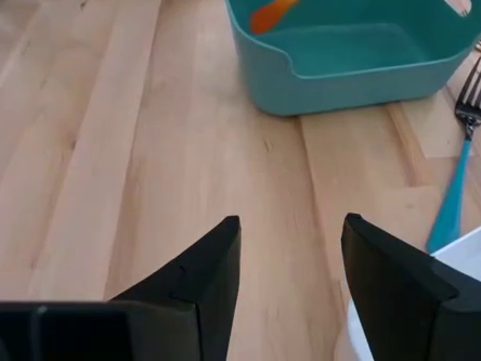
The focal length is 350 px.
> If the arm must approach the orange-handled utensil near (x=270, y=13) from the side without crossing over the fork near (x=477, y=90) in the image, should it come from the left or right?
left
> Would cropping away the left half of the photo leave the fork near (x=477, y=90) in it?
yes
